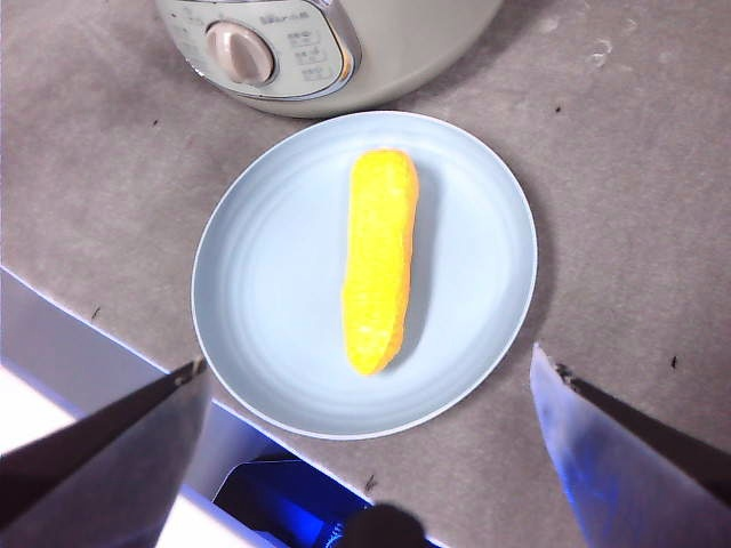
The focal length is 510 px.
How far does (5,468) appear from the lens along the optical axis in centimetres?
6.3

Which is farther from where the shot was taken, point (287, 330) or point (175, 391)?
point (287, 330)

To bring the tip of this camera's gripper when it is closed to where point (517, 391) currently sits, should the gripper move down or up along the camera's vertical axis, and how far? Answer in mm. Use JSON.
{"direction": "down", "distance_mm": 35}

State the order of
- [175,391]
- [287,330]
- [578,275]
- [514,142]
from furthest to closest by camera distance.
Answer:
1. [514,142]
2. [287,330]
3. [578,275]
4. [175,391]

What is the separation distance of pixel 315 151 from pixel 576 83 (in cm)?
17.3

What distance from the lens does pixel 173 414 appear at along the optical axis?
0.287 feet

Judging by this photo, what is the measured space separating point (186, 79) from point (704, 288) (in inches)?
15.48

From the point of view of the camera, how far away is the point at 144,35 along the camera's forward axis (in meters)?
0.455

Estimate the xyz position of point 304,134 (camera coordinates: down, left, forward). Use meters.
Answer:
(-0.090, 0.046, 0.336)

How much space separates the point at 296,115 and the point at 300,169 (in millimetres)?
39

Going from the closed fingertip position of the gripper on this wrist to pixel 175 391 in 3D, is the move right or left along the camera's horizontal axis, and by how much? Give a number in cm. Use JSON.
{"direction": "left", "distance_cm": 3.4}

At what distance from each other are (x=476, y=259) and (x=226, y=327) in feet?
0.497

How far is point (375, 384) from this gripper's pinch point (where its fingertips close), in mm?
147

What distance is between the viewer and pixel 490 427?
261 millimetres

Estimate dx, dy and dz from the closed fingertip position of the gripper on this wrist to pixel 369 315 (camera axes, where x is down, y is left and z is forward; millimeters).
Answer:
(-4, 2, 130)

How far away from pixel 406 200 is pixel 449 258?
4.3 centimetres

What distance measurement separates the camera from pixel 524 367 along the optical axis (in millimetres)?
269

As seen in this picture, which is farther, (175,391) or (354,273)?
(354,273)

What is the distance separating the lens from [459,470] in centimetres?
8.0

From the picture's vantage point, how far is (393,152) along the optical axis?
29.6 cm

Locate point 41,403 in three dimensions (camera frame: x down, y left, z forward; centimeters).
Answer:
(8.5, 21.6, 33.5)

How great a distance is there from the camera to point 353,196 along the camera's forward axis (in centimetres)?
29.6

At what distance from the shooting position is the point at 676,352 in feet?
0.837

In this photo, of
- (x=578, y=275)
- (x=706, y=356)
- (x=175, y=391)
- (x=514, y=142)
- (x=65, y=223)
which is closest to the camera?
(x=175, y=391)

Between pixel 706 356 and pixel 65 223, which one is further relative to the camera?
pixel 65 223

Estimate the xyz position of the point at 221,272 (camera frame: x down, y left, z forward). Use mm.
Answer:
(0, 95, 320)

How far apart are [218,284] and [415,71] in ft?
0.584
